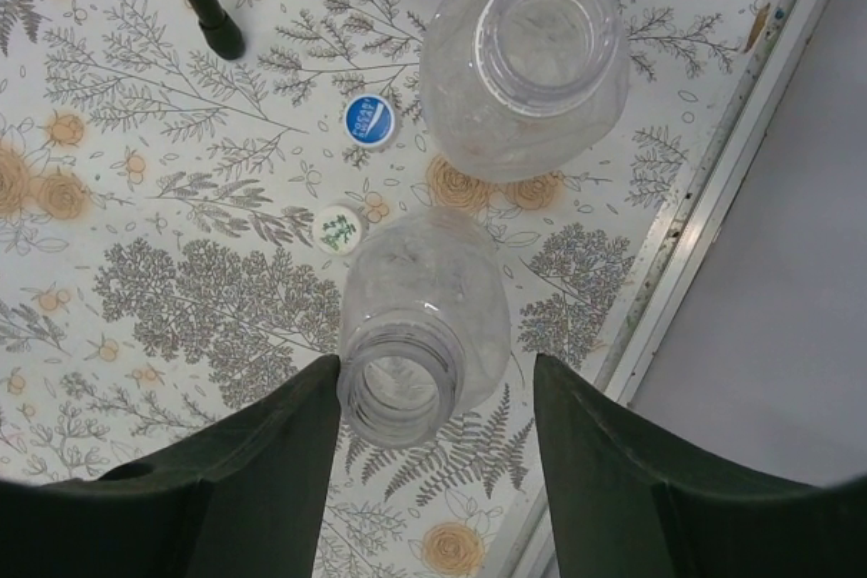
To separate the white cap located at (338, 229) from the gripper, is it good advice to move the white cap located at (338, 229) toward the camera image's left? yes
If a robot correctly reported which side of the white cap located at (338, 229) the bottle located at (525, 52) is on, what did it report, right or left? right
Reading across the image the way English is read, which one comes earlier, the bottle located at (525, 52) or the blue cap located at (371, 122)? the blue cap
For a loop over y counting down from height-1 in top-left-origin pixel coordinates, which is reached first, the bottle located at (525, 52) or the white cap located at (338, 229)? the white cap
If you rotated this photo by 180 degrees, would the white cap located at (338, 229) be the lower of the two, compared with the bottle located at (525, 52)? no
